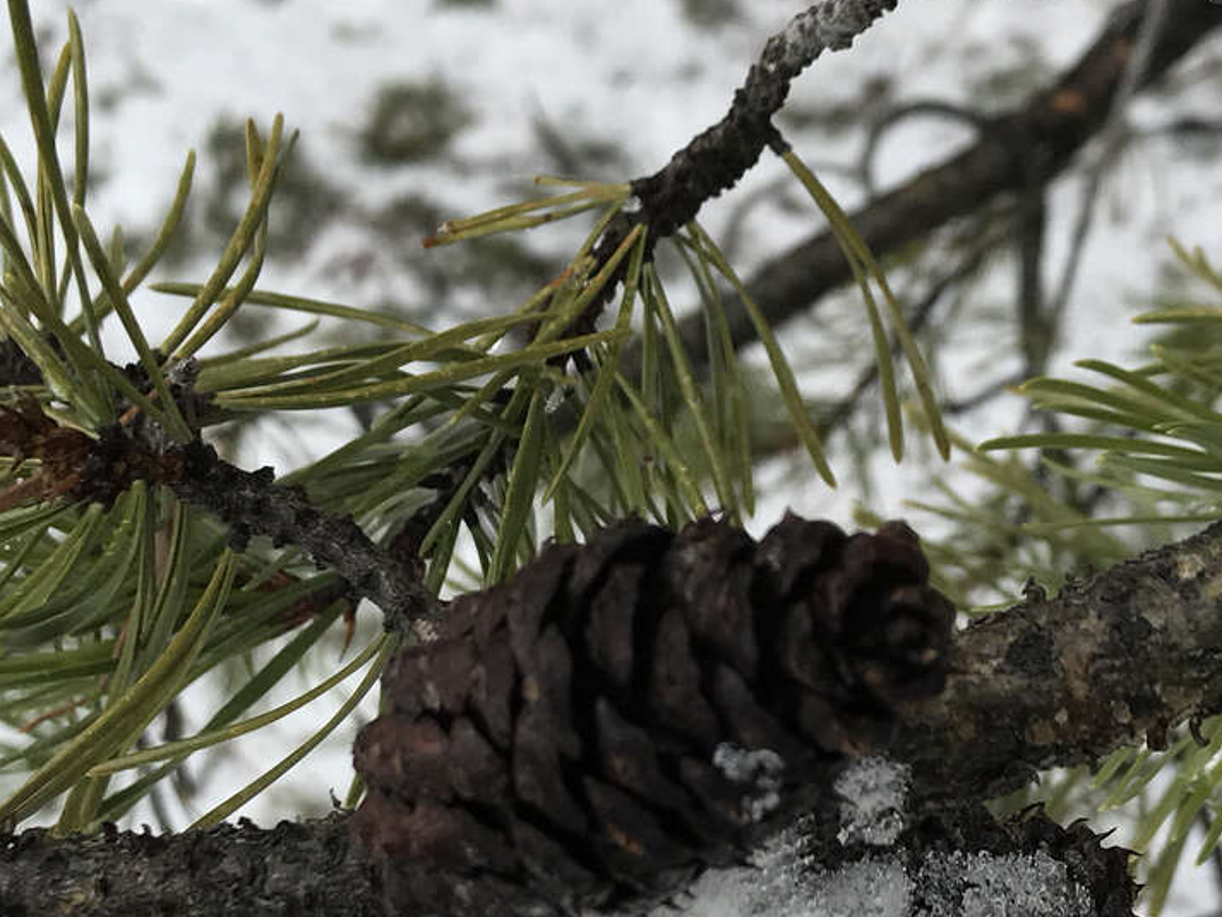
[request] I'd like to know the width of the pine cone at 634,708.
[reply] ~28 millimetres.
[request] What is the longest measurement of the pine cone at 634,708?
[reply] ~51 millimetres.
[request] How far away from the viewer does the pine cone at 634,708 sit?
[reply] ~207 millimetres.
